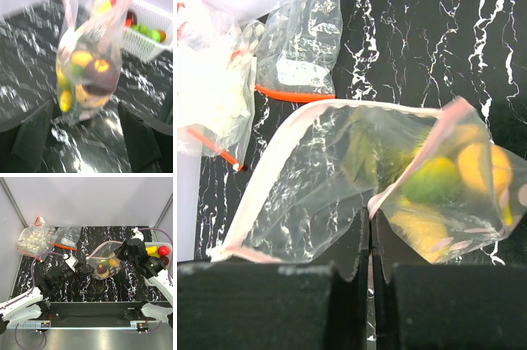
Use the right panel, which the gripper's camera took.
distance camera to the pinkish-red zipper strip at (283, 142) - 20.0 cm.
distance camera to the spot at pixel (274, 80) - 63.5 cm.
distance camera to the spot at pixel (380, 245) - 9.4 cm.
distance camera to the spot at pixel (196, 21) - 62.6 cm.
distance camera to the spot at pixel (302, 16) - 62.8 cm.
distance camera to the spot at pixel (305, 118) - 19.4 cm.
